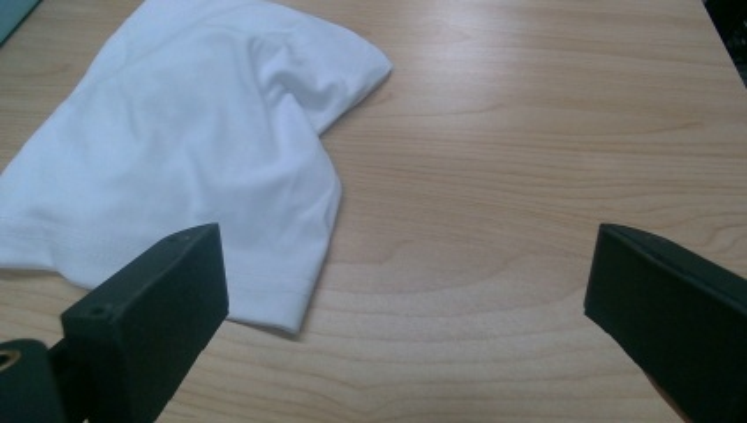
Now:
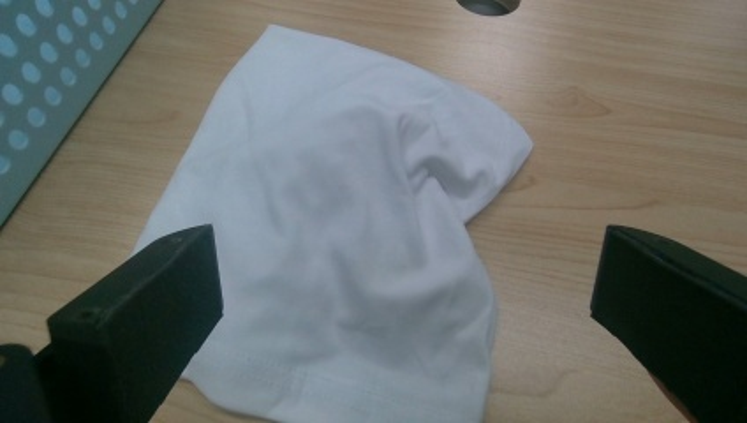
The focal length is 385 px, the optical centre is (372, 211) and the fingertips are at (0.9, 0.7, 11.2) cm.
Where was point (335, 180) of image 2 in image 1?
[192, 93]
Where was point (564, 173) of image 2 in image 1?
[420, 88]
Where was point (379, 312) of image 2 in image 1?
[227, 200]
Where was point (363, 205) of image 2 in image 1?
[217, 114]
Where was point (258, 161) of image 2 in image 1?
[123, 85]
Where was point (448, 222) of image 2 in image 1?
[297, 127]
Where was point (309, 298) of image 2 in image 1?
[163, 190]
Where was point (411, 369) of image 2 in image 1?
[257, 245]
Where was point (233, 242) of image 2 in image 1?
[96, 150]
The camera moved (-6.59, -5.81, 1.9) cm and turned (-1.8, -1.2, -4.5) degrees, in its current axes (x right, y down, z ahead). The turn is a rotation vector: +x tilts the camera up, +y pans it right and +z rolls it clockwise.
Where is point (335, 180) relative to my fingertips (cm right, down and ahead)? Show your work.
In image 1: (192, 93)
Lens distortion: small
With the camera's turn undone = (192, 93) rotated by (1.8, 1.2, 4.5) degrees = (210, 67)
Disparity in x = 210 - 335 = -125 px
Pixels from centre = 210 - 372 = -162 px
Depth = (focal length * move right - pixels from centre * move ahead) / disparity = (385 * (-6.59) - (-162) * 1.9) / (-125) = (-2537.15 - (-307.8)) / (-125) = -2229.35 / (-125) = 17.8 cm
Right of the camera = (x - centre x) * depth / focal length = (335 - 372) * 17.8 / 385 = -1.7 cm
Down from the camera = (y - centre y) * depth / focal length = (180 - 211) * 17.8 / 385 = -1.4 cm
From the fingertips = (right, down, depth) - fingertips = (-1.7, -1.4, 17.8) - (0.9, 0.7, 11.2) = (-2.6, -2.1, 6.6) cm
Between the fingers? no
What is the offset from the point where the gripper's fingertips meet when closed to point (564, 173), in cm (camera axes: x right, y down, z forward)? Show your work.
In image 1: (420, 88)
Lens distortion: small
With the camera's turn undone = (420, 88) rotated by (1.8, 1.2, 4.5) degrees = (439, 79)
Disparity in x = 439 - 564 = -125 px
Pixels from centre = 439 - 372 = 67 px
Depth = (focal length * move right - pixels from centre * move ahead) / disparity = (385 * (-6.59) - 67 * 1.9) / (-125) = (-2537.15 - 127.3) / (-125) = -2664.45 / (-125) = 21.3 cm
Right of the camera = (x - centre x) * depth / focal length = (564 - 372) * 21.3 / 385 = 10.6 cm
Down from the camera = (y - centre y) * depth / focal length = (173 - 211) * 21.3 / 385 = -2.1 cm
From the fingertips = (right, down, depth) - fingertips = (10.6, -2.1, 21.3) - (0.9, 0.7, 11.2) = (9.7, -2.8, 10.1) cm
Between the fingers? no
